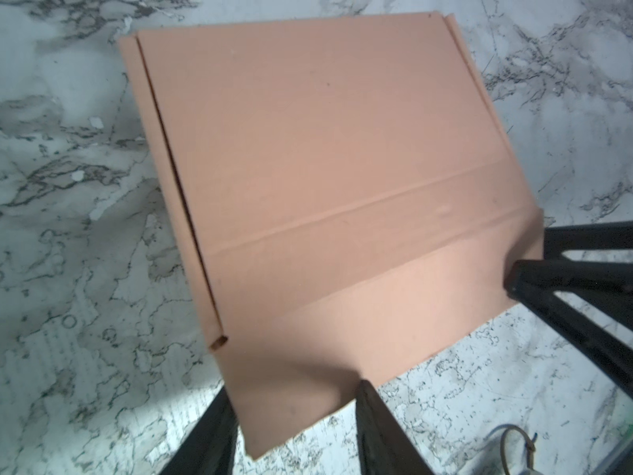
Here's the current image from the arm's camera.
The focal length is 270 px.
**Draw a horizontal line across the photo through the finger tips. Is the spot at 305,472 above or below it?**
below

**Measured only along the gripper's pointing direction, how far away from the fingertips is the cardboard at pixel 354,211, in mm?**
23

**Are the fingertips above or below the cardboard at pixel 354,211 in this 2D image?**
below

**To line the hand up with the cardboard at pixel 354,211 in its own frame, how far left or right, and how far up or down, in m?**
right: 0.021; up: 0.056

